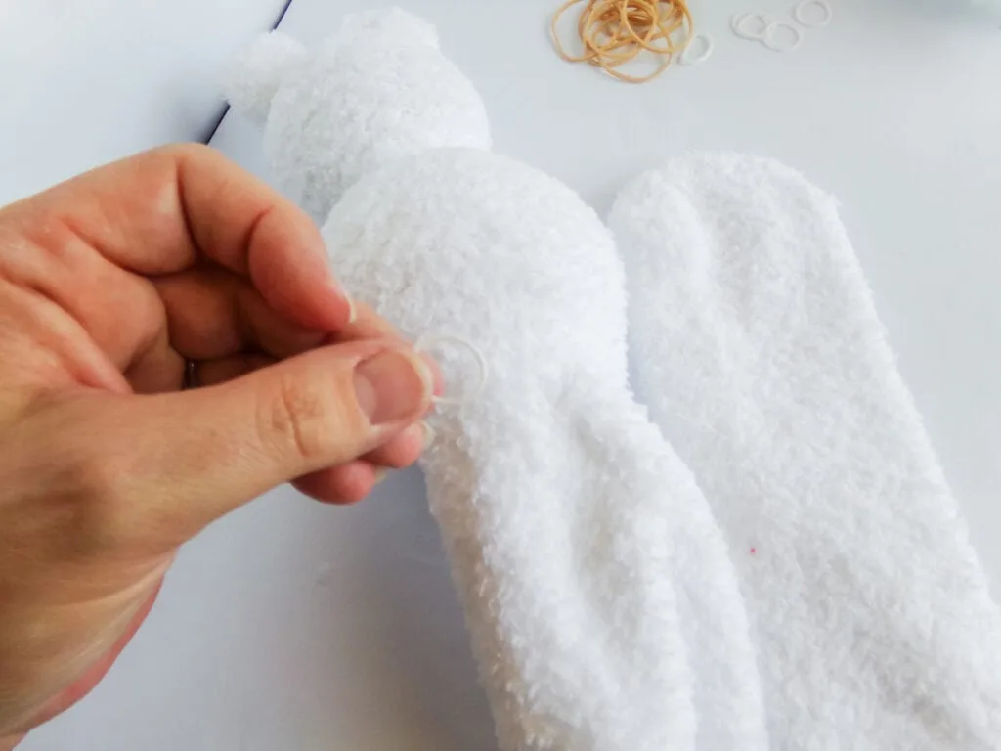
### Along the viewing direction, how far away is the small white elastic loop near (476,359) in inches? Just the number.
10.2

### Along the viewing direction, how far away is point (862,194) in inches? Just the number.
13.0

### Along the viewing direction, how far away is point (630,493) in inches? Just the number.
9.9

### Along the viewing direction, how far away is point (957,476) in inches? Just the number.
11.3

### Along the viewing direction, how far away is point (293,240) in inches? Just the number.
9.8

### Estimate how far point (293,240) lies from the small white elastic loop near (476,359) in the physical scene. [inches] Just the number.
1.6

